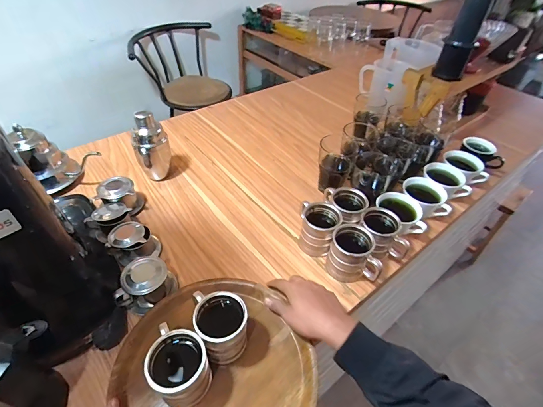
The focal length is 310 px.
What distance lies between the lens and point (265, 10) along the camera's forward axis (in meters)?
1.845

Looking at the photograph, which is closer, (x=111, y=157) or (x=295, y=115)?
(x=111, y=157)

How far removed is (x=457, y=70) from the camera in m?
0.804

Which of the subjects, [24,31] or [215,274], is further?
[24,31]

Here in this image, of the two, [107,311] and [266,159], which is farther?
[266,159]

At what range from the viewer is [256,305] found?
537 mm

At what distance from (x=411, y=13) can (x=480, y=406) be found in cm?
268.1

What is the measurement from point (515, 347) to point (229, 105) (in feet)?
6.227

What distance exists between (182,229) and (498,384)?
1756mm

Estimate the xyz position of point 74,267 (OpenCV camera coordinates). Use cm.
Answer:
(-29.8, 9.7, 46.1)

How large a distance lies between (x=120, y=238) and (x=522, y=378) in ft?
6.379

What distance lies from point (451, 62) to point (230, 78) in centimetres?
158.0

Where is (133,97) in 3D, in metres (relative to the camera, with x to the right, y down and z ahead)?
(-0.773, -0.590, 1.705)

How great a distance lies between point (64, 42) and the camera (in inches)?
57.46

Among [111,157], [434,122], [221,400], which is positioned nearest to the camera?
[221,400]

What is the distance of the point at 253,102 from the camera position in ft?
3.565

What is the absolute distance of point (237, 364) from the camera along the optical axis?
46.5 cm

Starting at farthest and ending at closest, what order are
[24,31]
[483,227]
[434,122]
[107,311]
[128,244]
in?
[483,227], [24,31], [434,122], [128,244], [107,311]

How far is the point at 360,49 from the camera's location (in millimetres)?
1662

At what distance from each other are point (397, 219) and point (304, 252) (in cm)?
19.5

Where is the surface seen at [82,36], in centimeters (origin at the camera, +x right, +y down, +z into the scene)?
(-92.6, -81.9, 149.1)

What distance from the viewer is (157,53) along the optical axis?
1.682 meters

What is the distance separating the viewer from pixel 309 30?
1620 millimetres
